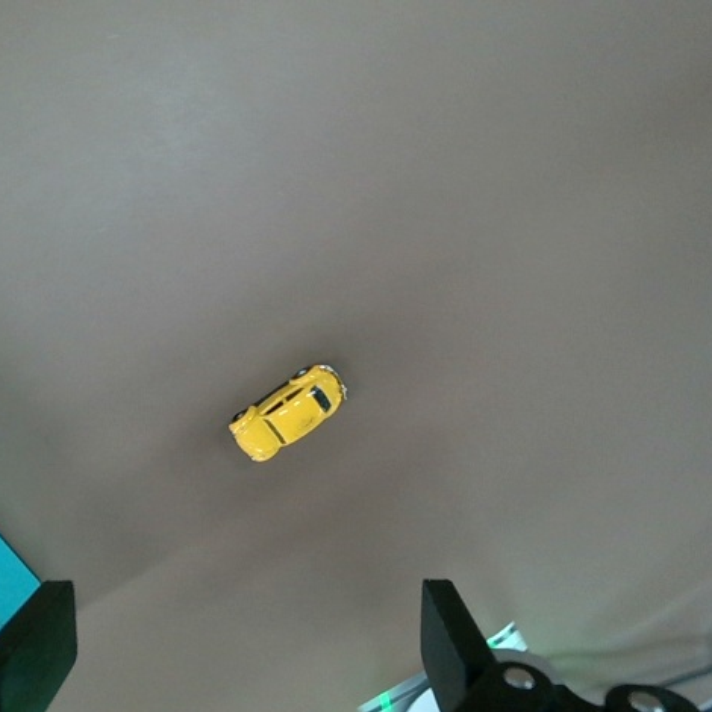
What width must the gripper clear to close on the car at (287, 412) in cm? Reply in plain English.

4.6 centimeters, roughly.

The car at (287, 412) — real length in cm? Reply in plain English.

10.6 centimeters end to end.

